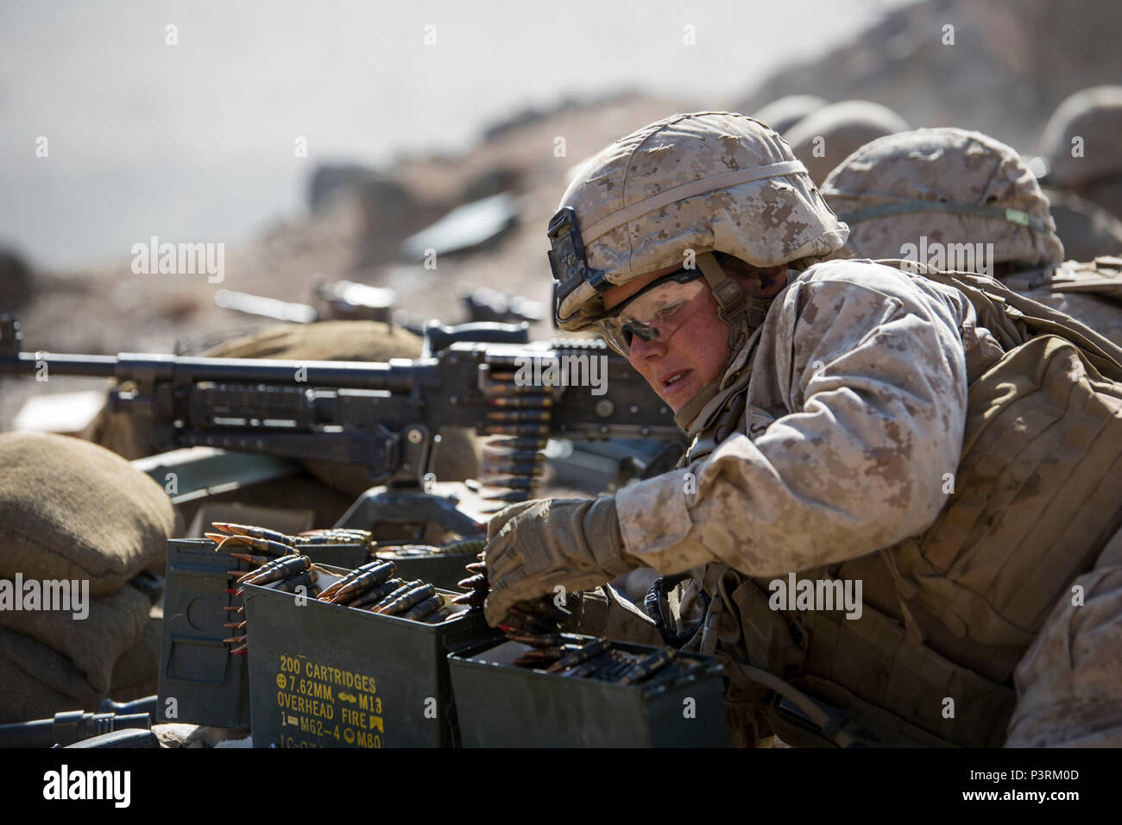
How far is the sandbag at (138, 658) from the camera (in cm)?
496.5
